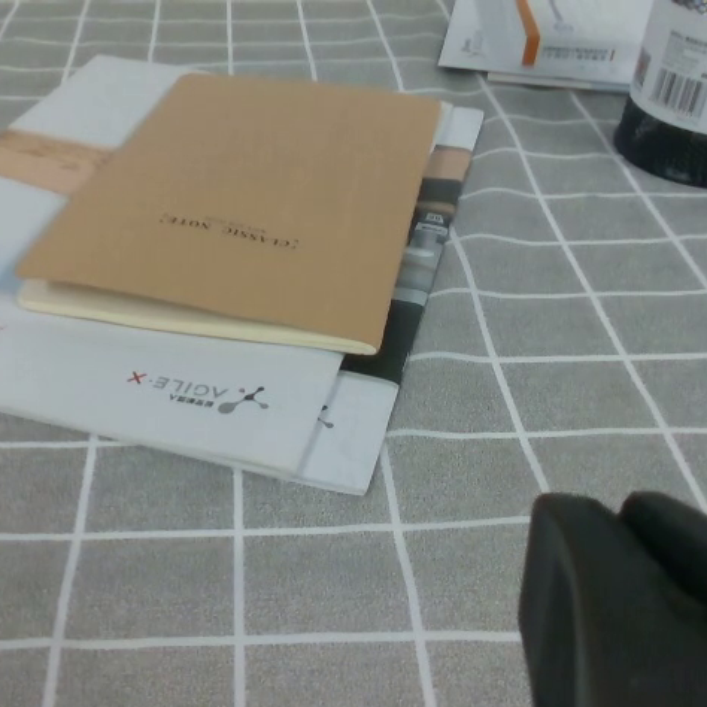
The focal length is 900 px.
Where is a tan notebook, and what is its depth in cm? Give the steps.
Pixel: (251, 212)
Opposite edges: (80, 187), (407, 226)
Span in pixels = sqrt((407 - 80)^2 + (226 - 187)^2) = 329 px
Physical span ≈ 14.6 cm
Distance from the camera = focal length * physical span / span in pixels = 900 * 14.6 / 329 = 39.9 cm
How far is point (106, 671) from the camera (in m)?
0.24
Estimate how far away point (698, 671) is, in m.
0.07
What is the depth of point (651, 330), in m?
0.35
